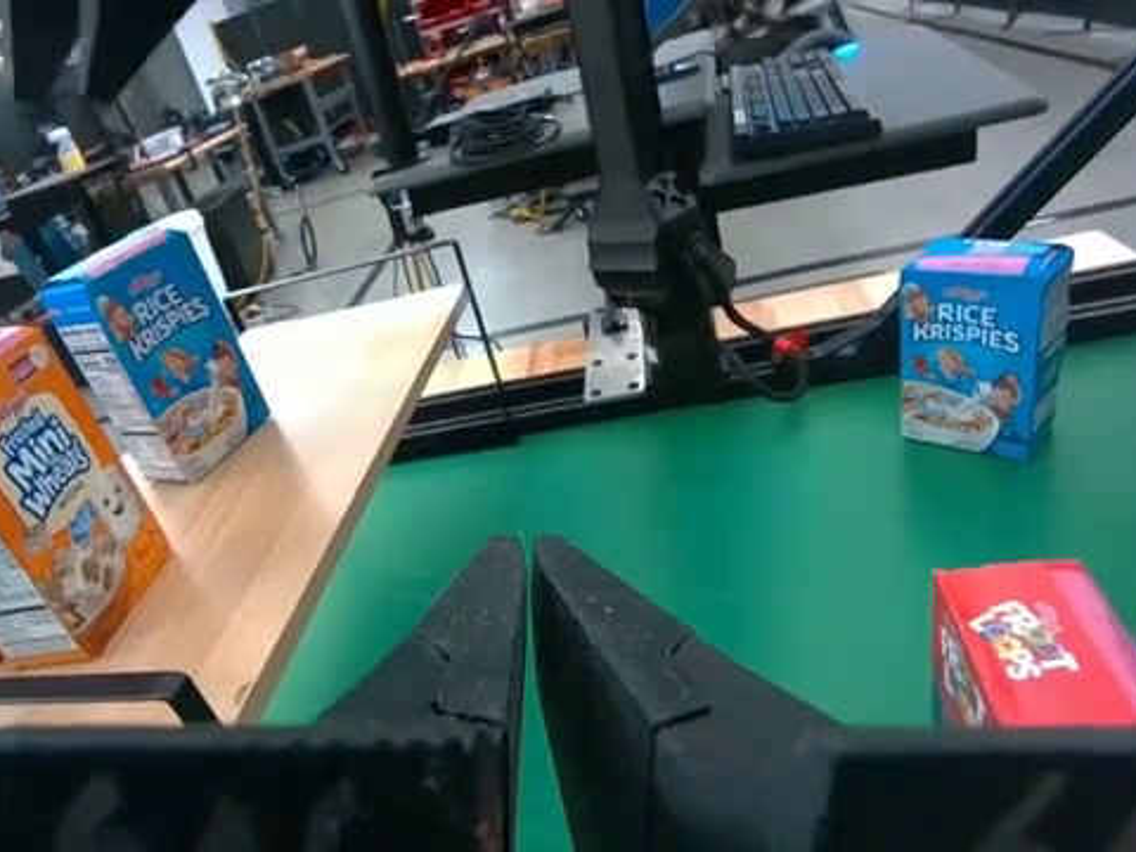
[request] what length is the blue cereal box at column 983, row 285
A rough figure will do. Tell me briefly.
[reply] I'd say 0.13 metres.
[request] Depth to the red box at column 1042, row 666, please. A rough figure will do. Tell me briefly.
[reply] I'd say 0.21 metres.
